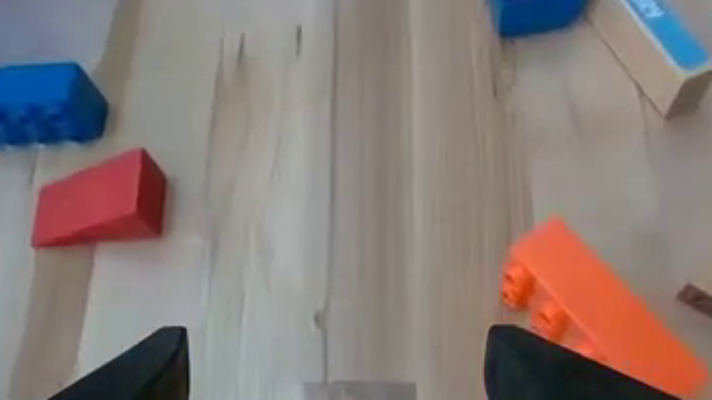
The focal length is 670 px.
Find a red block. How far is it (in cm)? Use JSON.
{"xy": [101, 206], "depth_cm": 26.7}
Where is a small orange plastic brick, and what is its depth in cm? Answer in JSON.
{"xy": [630, 343], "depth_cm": 19.4}
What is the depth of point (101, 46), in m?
0.325
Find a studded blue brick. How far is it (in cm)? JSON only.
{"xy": [19, 105], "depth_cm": 28.2}
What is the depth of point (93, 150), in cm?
30.2
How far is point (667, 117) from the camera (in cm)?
25.2
